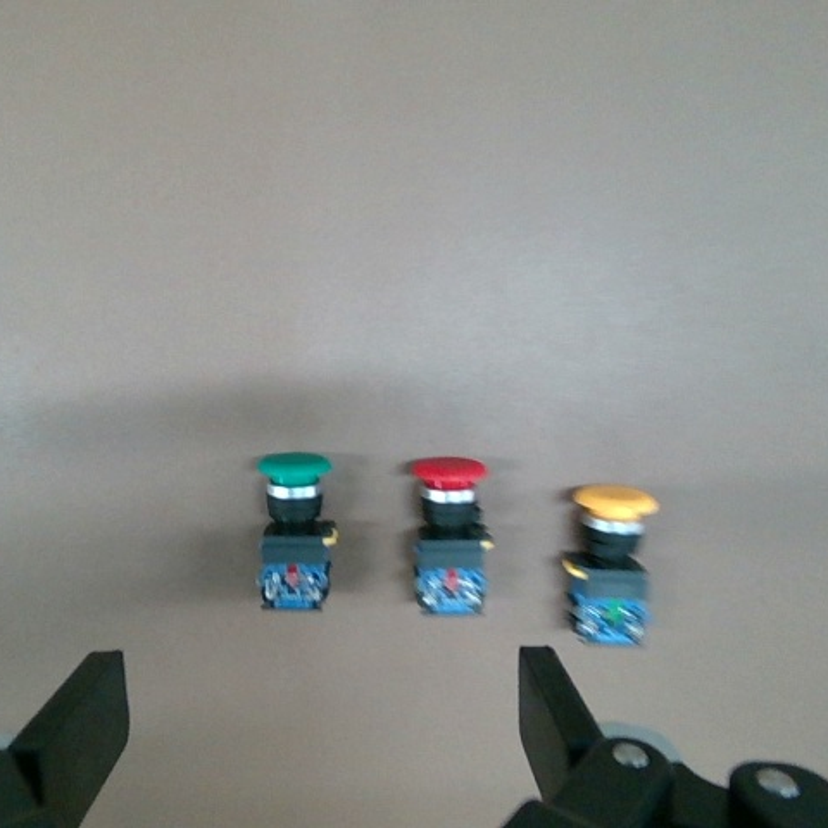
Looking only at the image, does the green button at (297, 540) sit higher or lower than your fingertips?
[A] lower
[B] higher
B
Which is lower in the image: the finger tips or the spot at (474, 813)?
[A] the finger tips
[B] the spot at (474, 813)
B
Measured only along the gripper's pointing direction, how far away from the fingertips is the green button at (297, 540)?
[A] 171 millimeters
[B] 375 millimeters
A
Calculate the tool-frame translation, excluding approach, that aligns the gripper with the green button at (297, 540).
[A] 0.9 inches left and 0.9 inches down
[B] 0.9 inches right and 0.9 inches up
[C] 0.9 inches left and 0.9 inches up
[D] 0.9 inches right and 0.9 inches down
A
